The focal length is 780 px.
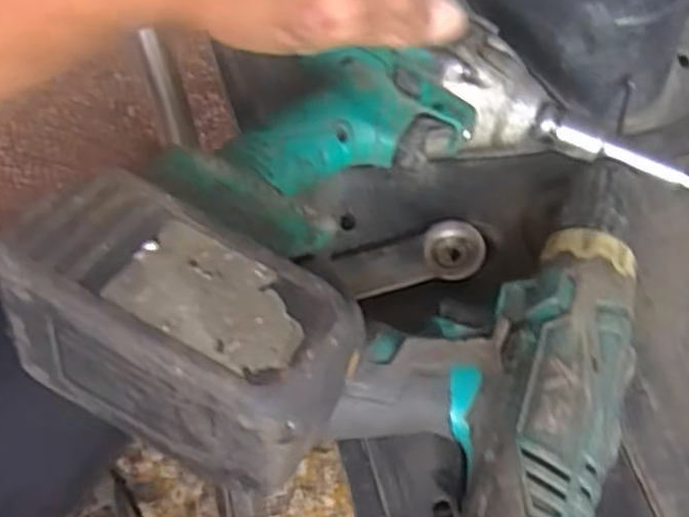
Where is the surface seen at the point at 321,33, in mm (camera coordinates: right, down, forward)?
(-8, -80, 276)

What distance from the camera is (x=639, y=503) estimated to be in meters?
0.323

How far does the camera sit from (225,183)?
28.8 centimetres

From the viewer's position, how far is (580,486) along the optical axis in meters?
0.292

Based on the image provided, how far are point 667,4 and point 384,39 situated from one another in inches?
7.63

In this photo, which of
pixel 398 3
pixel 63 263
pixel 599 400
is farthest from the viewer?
pixel 599 400

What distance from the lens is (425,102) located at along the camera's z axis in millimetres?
364

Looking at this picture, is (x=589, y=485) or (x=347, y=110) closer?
(x=589, y=485)

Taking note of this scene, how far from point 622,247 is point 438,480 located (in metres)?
0.133

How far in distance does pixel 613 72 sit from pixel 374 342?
21.4 centimetres

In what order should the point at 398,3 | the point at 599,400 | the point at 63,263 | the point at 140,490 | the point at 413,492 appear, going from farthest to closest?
the point at 140,490 > the point at 413,492 > the point at 599,400 > the point at 398,3 > the point at 63,263

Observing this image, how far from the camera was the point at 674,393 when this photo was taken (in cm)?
34.9

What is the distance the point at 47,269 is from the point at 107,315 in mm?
23

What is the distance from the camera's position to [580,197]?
360 millimetres

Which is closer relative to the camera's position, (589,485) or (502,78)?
(589,485)

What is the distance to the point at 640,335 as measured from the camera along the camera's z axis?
0.366m

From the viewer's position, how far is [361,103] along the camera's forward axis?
34.8cm

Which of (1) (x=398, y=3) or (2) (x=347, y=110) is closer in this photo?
(1) (x=398, y=3)

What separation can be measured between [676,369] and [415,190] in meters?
0.164

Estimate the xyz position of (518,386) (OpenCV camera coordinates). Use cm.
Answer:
(7.1, 5.2, 31.1)

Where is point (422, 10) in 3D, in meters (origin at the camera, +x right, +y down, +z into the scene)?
(0.029, -0.092, 0.283)

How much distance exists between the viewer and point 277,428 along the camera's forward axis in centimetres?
24.2

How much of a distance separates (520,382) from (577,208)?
9.5cm
